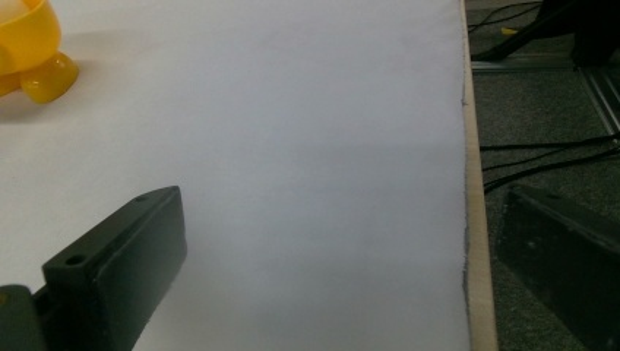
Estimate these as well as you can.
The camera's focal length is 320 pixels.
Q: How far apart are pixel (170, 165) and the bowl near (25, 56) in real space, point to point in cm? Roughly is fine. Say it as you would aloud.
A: Fourteen centimetres.
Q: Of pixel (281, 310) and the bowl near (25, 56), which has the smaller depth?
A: Pixel (281, 310).
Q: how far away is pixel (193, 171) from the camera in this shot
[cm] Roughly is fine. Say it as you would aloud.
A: Seventeen centimetres.
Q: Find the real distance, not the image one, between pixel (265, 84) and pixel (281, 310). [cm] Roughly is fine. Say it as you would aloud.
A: Fourteen centimetres.
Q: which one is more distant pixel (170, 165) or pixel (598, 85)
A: Pixel (598, 85).
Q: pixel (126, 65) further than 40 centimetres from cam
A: Nope.
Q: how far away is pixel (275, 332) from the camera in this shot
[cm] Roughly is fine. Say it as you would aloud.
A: Eleven centimetres.
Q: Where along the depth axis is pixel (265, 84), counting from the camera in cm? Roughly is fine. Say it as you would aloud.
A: Twenty centimetres.
